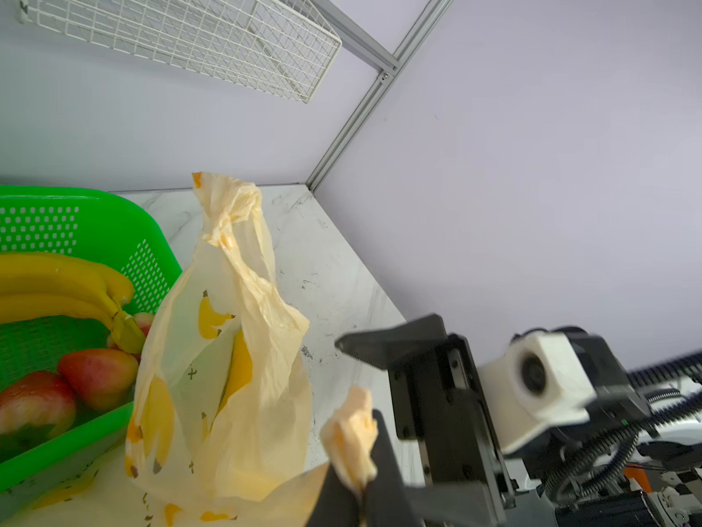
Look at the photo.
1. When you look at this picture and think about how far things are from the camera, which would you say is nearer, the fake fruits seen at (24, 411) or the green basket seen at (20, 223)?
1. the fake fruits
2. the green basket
1.
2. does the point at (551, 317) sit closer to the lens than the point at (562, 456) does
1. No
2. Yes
1.
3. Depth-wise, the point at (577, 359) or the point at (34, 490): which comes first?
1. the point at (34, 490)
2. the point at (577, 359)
2.
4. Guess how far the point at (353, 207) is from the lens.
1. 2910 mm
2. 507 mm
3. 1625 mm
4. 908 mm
4.
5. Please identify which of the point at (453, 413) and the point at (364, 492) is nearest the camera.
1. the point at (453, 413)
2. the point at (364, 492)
2.
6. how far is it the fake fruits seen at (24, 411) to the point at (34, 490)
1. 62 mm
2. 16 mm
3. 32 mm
1.
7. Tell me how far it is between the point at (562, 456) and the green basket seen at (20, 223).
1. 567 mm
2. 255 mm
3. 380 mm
1.
